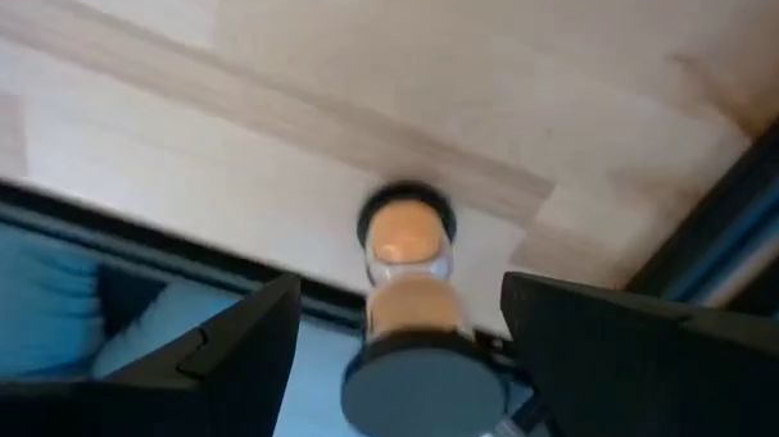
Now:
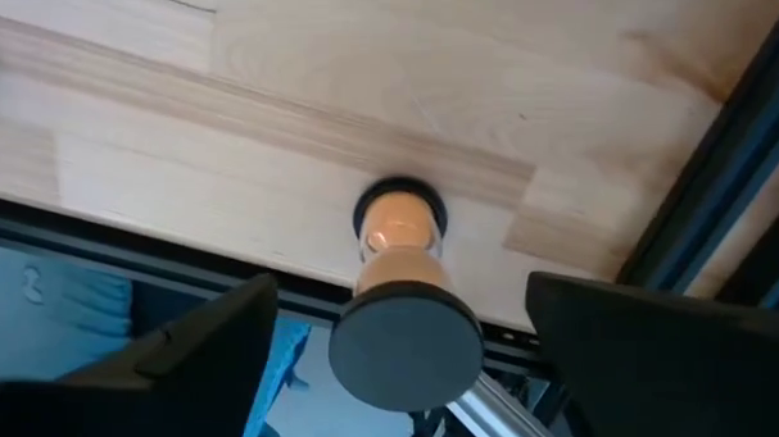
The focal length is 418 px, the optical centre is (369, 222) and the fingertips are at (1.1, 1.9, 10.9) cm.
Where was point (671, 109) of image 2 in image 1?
[700, 138]
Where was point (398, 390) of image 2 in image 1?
[416, 434]
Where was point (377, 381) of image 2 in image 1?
[395, 425]
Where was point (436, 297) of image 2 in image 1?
[458, 349]
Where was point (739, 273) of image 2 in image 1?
[737, 301]
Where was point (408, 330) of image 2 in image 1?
[431, 380]
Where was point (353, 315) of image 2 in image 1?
[373, 362]
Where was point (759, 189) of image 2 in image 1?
[778, 229]
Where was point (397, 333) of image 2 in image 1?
[419, 383]
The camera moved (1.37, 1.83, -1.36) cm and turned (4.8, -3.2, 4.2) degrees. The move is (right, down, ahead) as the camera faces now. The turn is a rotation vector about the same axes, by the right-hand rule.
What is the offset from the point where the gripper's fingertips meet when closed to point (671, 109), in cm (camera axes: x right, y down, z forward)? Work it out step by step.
In image 1: (700, 138)
Lens distortion: small
With the camera's turn undone = (700, 138) rotated by (-4.8, 3.2, -4.2) degrees = (728, 145)
Parallax in x = 728 - 671 = 57 px
Pixels from centre = 728 - 369 = 359 px
Depth = (focal length * move right - pixels from centre * move ahead) / parallax = (418 * 1.37 - 359 * (-1.36)) / 57 = (572.66 - (-488.24)) / 57 = 1060.9 / 57 = 18.6 cm
Right of the camera ~ 13.6 cm
Down from the camera ~ -5.1 cm
Offset = (right, down, depth) - fingertips = (13.6, -5.1, 18.6) - (1.1, 1.9, 10.9) = (12.5, -7.0, 7.7) cm
Between the fingers? no
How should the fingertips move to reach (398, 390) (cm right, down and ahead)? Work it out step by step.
In image 1: (416, 434)
Lens distortion: small
With the camera's turn undone = (416, 434) rotated by (-4.8, 3.2, -4.2) degrees = (460, 477)
Parallax in y = 477 - 390 = 87 px
Pixels from centre = 477 - 222 = 255 px
Depth = (focal length * move down - pixels from centre * move ahead) / parallax = (418 * 1.83 - 255 * (-1.36)) / 87 = (764.94 - (-346.8)) / 87 = 1111.74 / 87 = 12.8 cm
Right of the camera = (x - centre x) * depth / focal length = (398 - 369) * 12.8 / 418 = 0.9 cm
Down from the camera = (y - centre y) * depth / focal length = (390 - 222) * 12.8 / 418 = 5.1 cm
Offset = (right, down, depth) - fingertips = (0.9, 5.1, 12.8) - (1.1, 1.9, 10.9) = (-0.2, 3.2, 1.9) cm
Between the fingers? no
